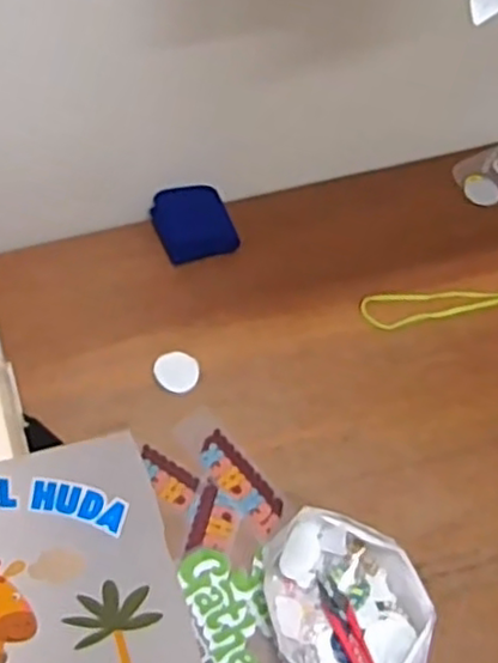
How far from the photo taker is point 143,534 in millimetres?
295

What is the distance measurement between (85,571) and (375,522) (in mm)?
692

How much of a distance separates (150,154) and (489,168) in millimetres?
570

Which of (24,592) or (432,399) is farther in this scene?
(432,399)

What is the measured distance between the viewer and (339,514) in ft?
2.964

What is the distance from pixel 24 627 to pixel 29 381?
2.337 ft

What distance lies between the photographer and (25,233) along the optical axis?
3.755ft

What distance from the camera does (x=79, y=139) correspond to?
1.091 metres

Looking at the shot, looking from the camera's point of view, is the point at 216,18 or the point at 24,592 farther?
the point at 216,18

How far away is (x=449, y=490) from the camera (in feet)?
3.217

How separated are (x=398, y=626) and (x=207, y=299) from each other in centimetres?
51.0

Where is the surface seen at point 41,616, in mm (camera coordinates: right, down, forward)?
(-82, 112, 292)

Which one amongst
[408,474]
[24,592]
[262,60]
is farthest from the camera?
[262,60]

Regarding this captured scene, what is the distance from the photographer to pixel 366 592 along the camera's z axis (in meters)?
0.871

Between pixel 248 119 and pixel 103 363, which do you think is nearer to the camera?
pixel 103 363

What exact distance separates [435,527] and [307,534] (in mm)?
158

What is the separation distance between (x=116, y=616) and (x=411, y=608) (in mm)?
624

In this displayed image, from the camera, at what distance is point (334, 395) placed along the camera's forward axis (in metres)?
1.042

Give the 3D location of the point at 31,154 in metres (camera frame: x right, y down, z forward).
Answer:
(-0.313, -0.251, 1.077)

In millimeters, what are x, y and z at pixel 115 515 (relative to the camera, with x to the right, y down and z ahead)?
(-52, 71, 290)

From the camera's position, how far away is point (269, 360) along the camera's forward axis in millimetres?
1068

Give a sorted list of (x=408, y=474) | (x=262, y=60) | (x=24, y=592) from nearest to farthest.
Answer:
(x=24, y=592) → (x=408, y=474) → (x=262, y=60)

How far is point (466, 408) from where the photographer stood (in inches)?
41.46
